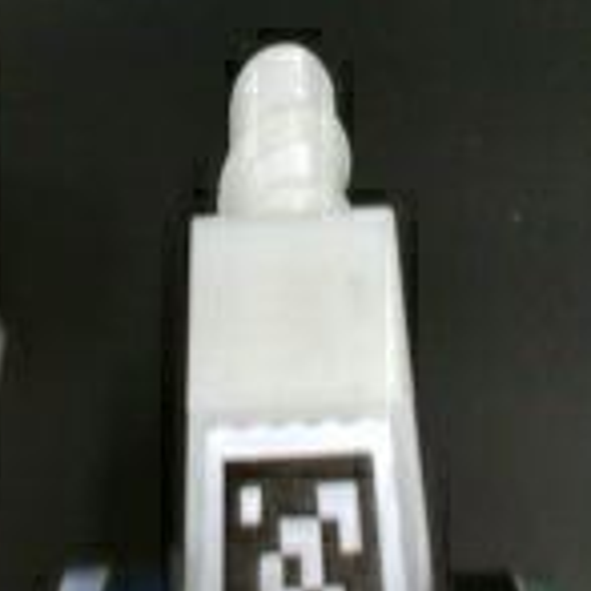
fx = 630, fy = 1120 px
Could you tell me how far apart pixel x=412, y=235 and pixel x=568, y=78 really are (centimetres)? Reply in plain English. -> approx 4.8 cm
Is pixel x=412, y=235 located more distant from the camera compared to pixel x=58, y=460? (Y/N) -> Y
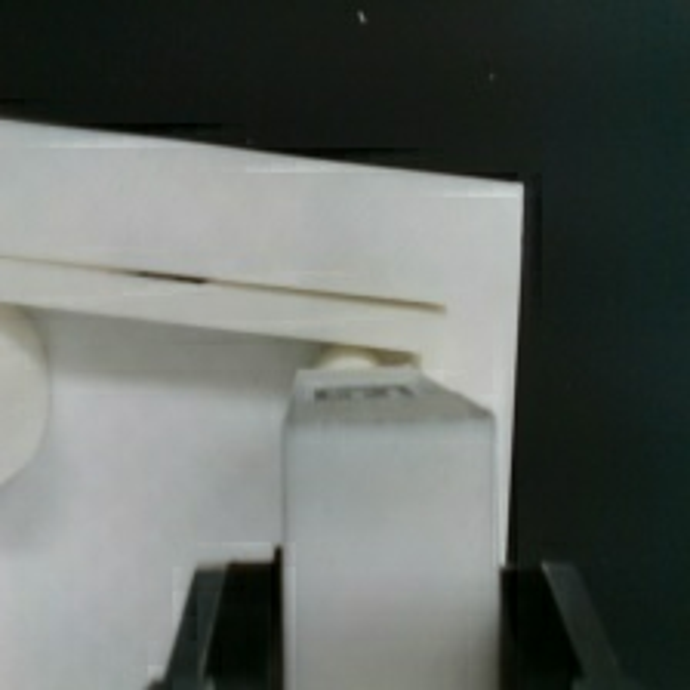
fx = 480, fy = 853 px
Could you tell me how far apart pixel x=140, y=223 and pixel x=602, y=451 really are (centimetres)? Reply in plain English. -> approx 15.4 cm
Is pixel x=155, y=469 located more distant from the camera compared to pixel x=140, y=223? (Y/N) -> Y
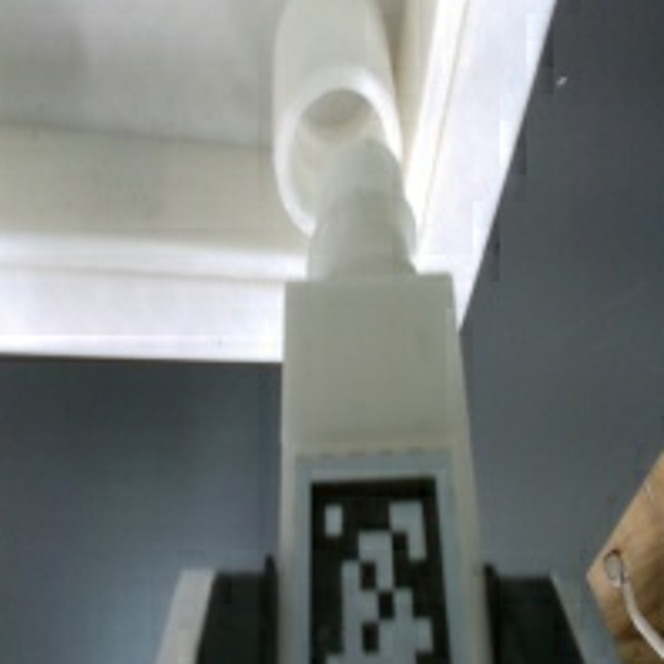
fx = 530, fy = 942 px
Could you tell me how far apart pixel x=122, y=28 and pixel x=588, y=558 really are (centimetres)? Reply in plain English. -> approx 30.5 cm
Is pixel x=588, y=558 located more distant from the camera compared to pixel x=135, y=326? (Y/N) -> Y
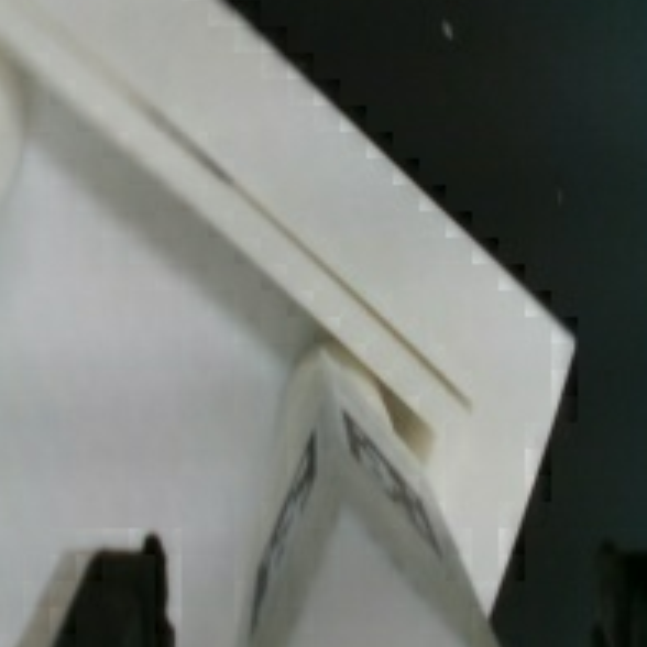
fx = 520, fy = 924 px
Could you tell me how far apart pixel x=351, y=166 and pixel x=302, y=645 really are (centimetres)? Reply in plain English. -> approx 7.2 cm
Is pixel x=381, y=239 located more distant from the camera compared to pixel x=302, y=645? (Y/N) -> Y
